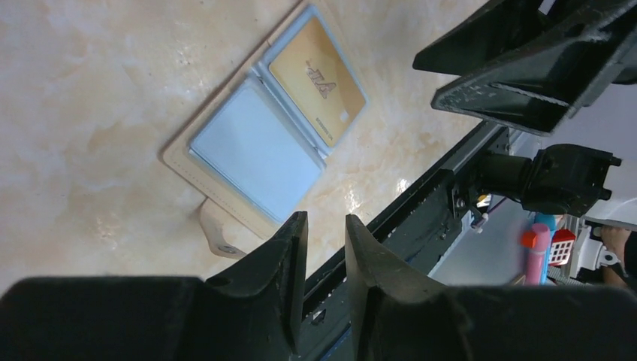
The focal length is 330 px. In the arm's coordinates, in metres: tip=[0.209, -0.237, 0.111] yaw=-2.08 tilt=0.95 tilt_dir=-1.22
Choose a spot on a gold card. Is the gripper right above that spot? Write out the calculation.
Gold card: at (308, 69)
Spot straight below the gripper: (230, 188)
Gap right in the picture: about 0.062 m
Gap up in the picture: about 0.080 m
Picture right, in the arm's axes = (cos(yaw), sin(yaw)) = (cos(-2.08), sin(-2.08)) = (-0.487, -0.873)
Picture up, in the arm's axes = (-sin(yaw), cos(yaw)) = (0.873, -0.487)
Move = gap right * picture right + gap up * picture up = 0.062 * (-0.487, -0.873) + 0.080 * (0.873, -0.487) = (0.040, -0.093) m
New position = tip + move = (0.209, -0.237) + (0.040, -0.093) = (0.249, -0.330) m
Length of the move = sqrt(0.040^2 + (-0.093)^2) = 0.101 m
Lined up (within 0.02 m)? 0.101 >= 0.02, so no
